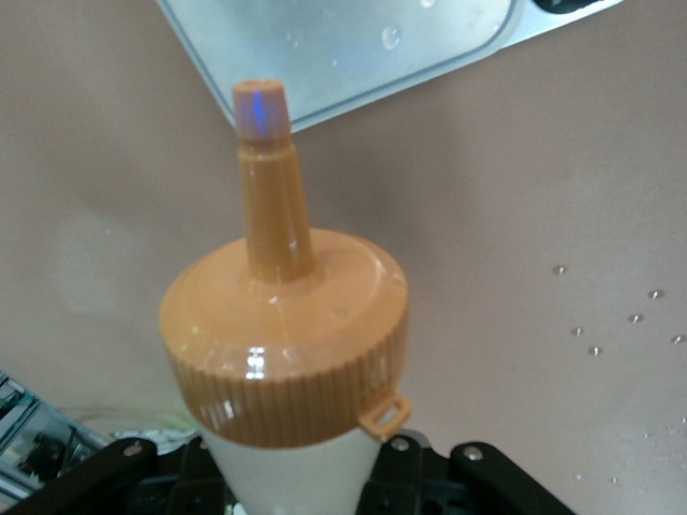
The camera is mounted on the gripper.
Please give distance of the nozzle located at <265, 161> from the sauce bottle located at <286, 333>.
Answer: Somewhere around 0.156m.
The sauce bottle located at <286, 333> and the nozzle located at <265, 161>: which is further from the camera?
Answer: Probably the nozzle.
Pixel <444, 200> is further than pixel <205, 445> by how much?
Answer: Pixel <444, 200> sits 0.152m further back.
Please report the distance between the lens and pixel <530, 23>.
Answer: Roughly 0.181m from the viewpoint.
